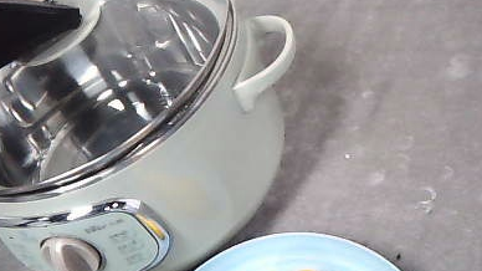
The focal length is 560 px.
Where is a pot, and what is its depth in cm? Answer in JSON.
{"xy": [119, 151], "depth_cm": 33.6}
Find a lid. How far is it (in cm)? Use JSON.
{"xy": [50, 119], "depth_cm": 49.2}
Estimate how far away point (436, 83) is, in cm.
47.1
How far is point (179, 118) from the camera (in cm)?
34.1
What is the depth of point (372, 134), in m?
0.462
